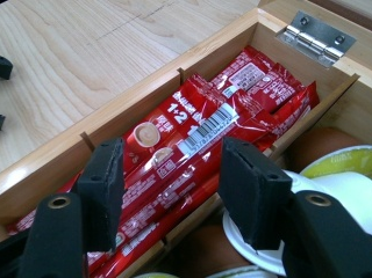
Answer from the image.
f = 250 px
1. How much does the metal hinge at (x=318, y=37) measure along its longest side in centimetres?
4
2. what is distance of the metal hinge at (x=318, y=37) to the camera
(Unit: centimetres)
16
